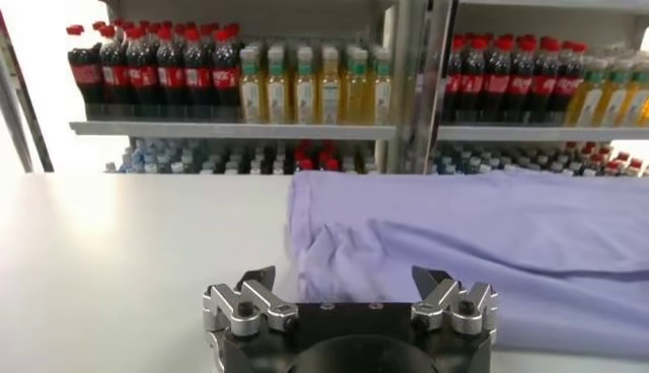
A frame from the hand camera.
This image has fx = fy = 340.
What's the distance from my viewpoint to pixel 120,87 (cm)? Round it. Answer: About 88 cm
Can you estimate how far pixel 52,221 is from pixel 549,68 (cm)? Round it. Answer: About 115 cm
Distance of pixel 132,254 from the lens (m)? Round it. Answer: About 0.28 m
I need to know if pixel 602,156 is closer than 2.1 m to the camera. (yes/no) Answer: Yes
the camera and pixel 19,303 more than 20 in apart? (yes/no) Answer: No
